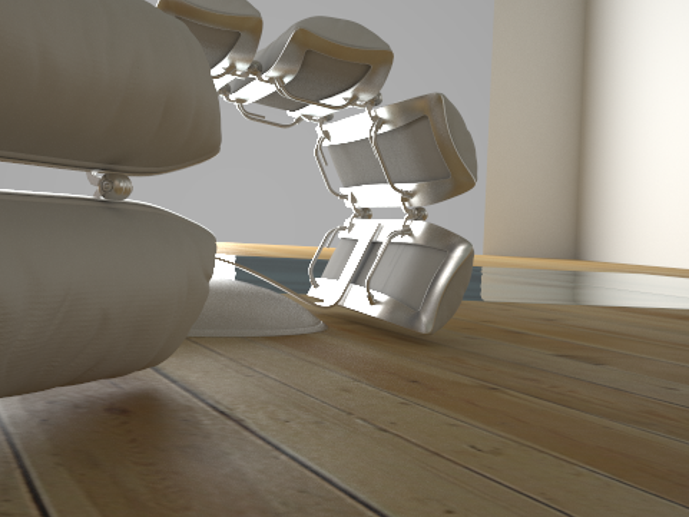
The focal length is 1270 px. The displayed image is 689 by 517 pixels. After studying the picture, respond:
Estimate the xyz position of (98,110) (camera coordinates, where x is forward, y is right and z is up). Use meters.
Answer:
(0.81, -0.16, 0.10)

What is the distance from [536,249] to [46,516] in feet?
25.7

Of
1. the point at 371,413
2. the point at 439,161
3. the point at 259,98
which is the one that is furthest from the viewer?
the point at 259,98

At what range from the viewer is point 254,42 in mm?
1470

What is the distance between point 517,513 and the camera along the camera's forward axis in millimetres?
643

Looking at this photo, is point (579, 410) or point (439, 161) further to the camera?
point (439, 161)

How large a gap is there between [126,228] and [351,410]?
216mm

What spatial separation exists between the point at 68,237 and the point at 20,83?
4.9 inches

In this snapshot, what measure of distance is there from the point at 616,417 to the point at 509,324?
965 mm

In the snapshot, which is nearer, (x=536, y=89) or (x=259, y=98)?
(x=259, y=98)

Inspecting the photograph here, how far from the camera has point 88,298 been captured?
2.62ft

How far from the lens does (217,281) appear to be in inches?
64.7

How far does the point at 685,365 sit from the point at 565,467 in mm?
738

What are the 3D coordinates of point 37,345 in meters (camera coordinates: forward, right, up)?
(0.75, -0.18, -0.05)

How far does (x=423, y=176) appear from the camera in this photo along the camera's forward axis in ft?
5.14

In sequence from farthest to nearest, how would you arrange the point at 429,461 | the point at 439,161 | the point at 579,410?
the point at 439,161
the point at 579,410
the point at 429,461

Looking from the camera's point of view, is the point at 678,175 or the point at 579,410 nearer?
the point at 579,410

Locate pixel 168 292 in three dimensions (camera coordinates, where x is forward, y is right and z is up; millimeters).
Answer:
(906, -126, -25)

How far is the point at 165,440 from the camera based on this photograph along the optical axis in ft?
2.55

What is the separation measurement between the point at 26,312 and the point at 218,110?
1.07ft

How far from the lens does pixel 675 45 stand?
292 inches

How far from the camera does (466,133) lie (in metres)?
1.53

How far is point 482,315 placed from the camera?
2142 millimetres
